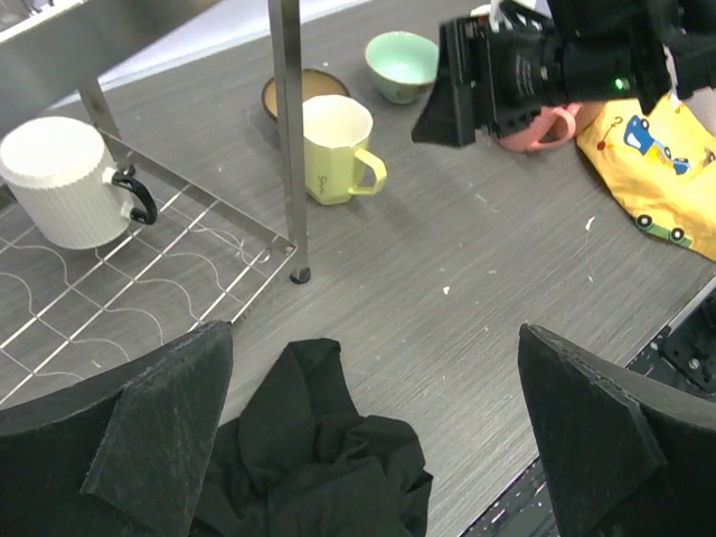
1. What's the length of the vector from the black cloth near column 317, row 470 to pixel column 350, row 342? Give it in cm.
17.0 centimetres
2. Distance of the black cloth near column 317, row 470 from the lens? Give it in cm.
35.9 centimetres
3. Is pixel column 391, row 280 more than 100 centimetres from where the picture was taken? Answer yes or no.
no
